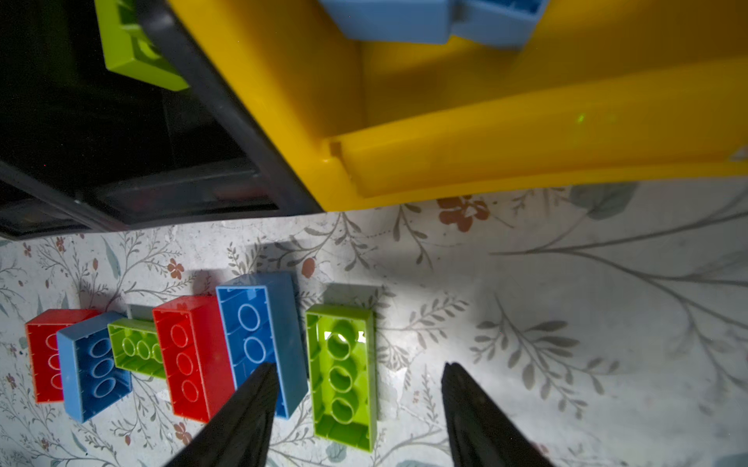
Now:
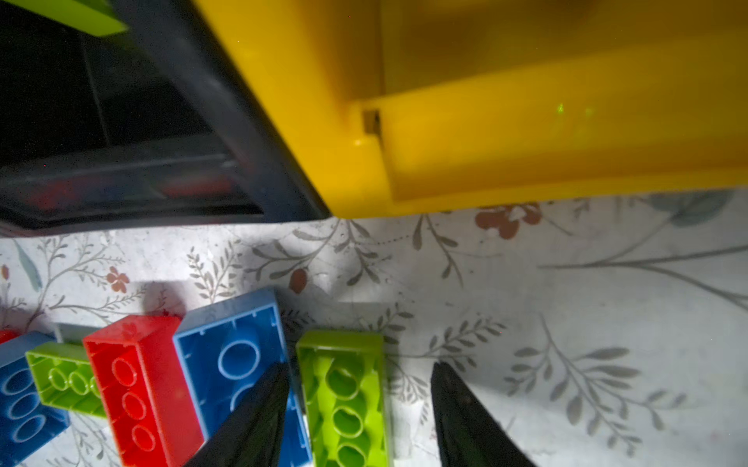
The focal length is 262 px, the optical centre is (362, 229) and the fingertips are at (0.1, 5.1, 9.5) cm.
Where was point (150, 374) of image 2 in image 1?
[197, 338]
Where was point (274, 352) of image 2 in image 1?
[286, 324]
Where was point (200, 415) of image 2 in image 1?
[233, 373]
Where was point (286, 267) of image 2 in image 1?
[299, 257]
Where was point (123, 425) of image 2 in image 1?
[176, 380]
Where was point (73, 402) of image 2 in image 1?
[137, 366]
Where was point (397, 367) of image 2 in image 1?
[385, 339]
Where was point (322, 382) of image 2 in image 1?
[323, 346]
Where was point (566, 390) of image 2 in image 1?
[520, 358]
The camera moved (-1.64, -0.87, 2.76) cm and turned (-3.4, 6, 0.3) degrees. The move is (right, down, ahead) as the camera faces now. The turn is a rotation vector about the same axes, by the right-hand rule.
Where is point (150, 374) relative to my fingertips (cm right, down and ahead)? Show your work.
Same point in image 1: (197, 338)
Lens distortion: small
Corrected for the turn = (197, 338) rotated by (3.4, -6, -0.3) degrees = (161, 329)
Parallax in y = 329 - 374 = -45 px
Pixels from centre = 329 - 229 = 100 px
Depth = (focal length * move down - pixels from centre * move ahead) / parallax = (262 * (-0.87) - 100 * 2.76) / (-45) = (-227.94 - 276) / (-45) = -503.94 / (-45) = 11.2 cm
Right of the camera ≈ -9.1 cm
Down from the camera ≈ 5.8 cm
Offset = (right, down, depth) - fingertips = (-9.1, 5.8, 11.2) - (0.1, 5.1, 9.5) = (-9.2, 0.7, 1.7) cm
Is that point where the fingertips would close? no
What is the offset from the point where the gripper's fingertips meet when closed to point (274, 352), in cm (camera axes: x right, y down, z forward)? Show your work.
Same point in image 1: (286, 324)
Lens distortion: small
Corrected for the turn = (286, 324) rotated by (3.4, -6, -0.3) degrees = (258, 310)
Parallax in y = 310 - 352 = -42 px
Pixels from centre = 310 - 229 = 81 px
Depth = (focal length * move down - pixels from centre * move ahead) / parallax = (262 * (-0.87) - 81 * 2.76) / (-42) = (-227.94 - 223.56) / (-42) = -451.5 / (-42) = 10.8 cm
Right of the camera ≈ -3.7 cm
Down from the camera ≈ 4.7 cm
Offset = (right, down, depth) - fingertips = (-3.7, 4.7, 10.8) - (0.1, 5.1, 9.5) = (-3.8, -0.4, 1.3) cm
Is that point where the fingertips would close? maybe
